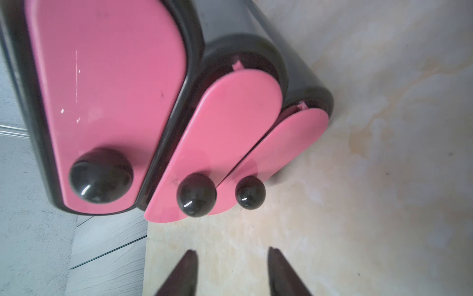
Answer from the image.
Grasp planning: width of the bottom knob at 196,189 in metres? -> 0.028 m
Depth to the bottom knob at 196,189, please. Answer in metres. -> 0.113 m
